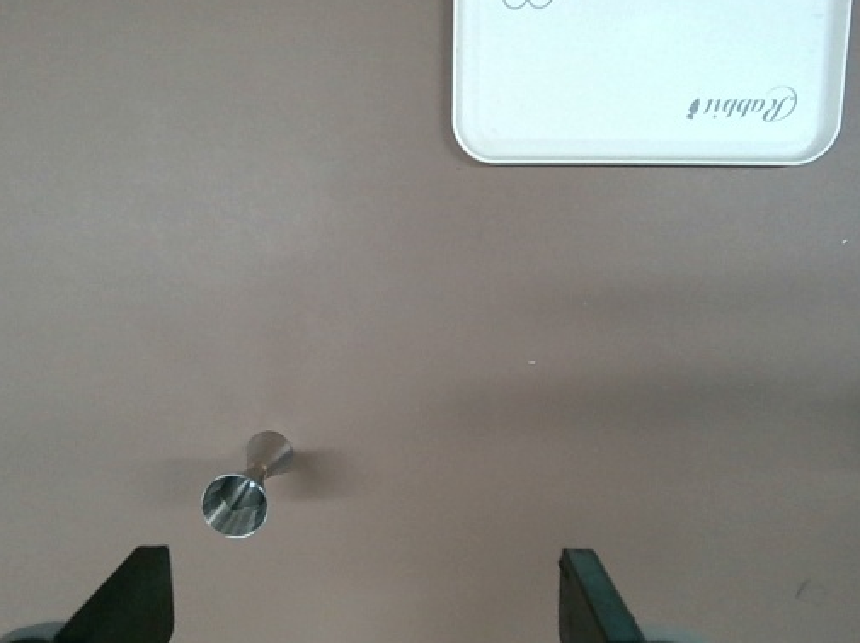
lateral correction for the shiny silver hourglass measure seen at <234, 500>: left
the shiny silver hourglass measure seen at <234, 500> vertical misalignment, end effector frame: down 0.081 m
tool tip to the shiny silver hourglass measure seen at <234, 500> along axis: 0.301 m
